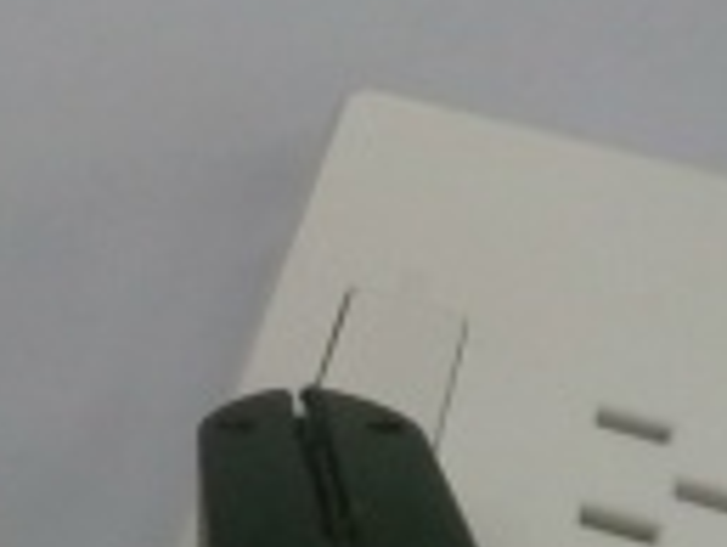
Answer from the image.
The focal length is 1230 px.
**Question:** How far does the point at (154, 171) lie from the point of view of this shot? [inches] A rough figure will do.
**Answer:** Somewhere near 7 in.

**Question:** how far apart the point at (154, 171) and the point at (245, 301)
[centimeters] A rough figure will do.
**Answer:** About 3 cm, straight-line.

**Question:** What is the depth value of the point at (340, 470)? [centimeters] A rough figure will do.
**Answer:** About 9 cm from the camera.

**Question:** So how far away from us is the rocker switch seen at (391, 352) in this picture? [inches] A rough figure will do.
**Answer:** 5 in or so.

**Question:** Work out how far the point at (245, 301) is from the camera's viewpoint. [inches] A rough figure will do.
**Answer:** 7 in, roughly.

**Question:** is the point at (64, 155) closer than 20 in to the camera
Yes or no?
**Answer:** Yes.

